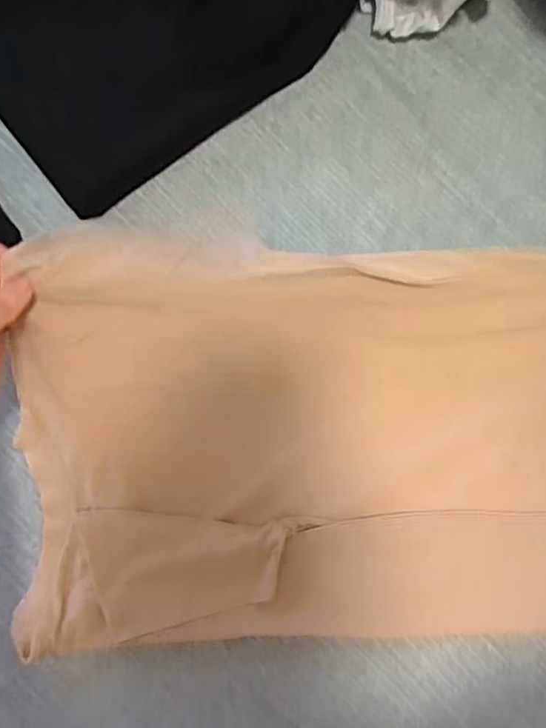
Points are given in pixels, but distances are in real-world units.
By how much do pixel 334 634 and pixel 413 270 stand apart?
307mm

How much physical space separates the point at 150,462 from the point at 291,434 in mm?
122

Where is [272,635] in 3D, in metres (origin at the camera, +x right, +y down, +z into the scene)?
(0.000, 0.233, 0.430)

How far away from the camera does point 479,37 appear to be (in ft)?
1.682

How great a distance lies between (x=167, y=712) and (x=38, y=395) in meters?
0.290

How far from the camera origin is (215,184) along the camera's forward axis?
0.509 m

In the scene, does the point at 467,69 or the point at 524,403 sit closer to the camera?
the point at 524,403

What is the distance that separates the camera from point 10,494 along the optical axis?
1.568ft

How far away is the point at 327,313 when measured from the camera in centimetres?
41.9

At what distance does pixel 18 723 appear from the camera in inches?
17.38

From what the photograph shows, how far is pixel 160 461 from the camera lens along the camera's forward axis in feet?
1.483

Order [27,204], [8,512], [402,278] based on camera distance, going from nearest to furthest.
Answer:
[402,278], [8,512], [27,204]

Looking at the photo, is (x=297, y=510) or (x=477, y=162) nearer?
(x=297, y=510)

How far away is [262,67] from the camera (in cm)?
49.7

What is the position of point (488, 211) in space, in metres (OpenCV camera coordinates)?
(0.193, -0.132, 0.476)

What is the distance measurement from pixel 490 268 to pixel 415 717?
0.375 metres

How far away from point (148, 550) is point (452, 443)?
271mm

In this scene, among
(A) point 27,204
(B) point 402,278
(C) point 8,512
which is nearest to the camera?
(B) point 402,278

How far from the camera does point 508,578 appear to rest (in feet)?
1.368

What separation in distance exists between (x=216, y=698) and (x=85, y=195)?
45.0cm

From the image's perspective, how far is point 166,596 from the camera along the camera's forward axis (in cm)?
44.0

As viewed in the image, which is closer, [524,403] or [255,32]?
[524,403]

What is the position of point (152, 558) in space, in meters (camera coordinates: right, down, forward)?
(-0.100, 0.167, 0.444)
